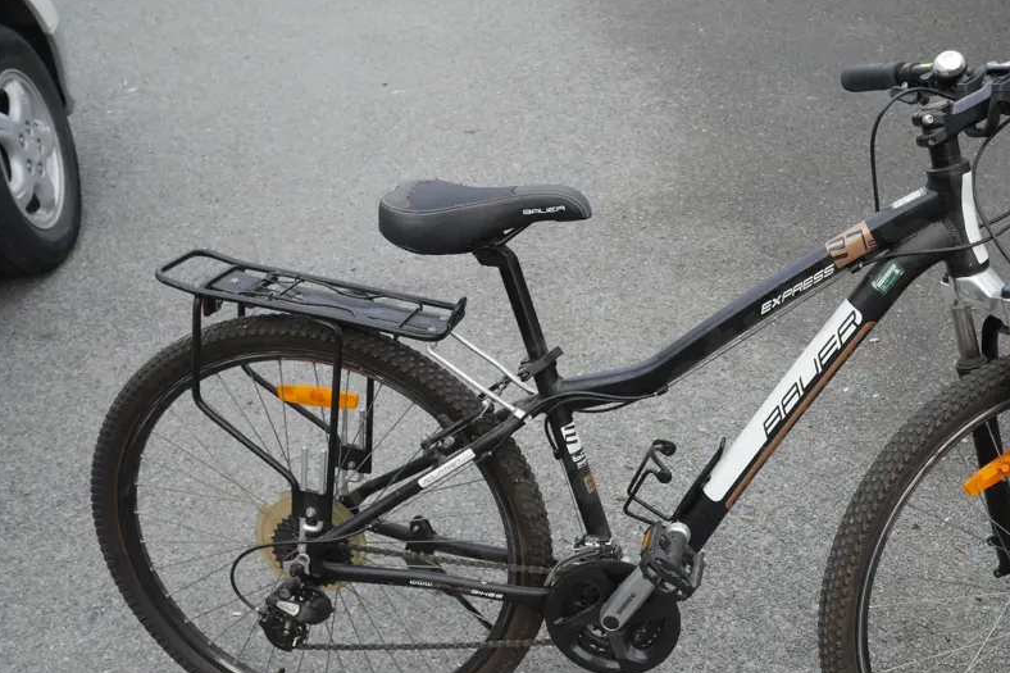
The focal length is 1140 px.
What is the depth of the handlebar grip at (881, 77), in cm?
153.2
